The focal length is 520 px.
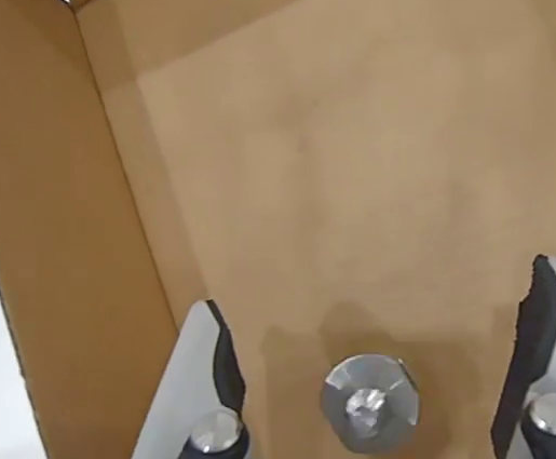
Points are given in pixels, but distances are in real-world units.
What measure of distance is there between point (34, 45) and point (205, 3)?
5.9 centimetres

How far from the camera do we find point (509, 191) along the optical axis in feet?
0.519

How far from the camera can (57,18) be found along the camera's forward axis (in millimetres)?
218

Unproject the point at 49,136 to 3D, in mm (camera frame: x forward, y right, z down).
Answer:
(182, -69, -28)

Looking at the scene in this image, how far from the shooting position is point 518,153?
15.9 cm

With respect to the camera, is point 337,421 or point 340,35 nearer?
point 337,421

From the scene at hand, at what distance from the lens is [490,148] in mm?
163

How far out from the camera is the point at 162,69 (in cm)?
21.2

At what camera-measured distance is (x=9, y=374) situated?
218 millimetres

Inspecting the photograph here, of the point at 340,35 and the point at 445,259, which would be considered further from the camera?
the point at 340,35

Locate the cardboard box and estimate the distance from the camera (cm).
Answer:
[426, 75], 17.6 cm

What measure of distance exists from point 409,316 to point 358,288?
0.019 metres

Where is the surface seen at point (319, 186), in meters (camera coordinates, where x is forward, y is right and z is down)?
(0.182, 0.013, -0.015)

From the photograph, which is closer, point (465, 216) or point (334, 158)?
point (465, 216)

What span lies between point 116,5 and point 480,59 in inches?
5.53

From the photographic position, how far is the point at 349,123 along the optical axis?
18.3 cm

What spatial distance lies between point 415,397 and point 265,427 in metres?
0.071

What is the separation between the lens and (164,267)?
0.649 feet
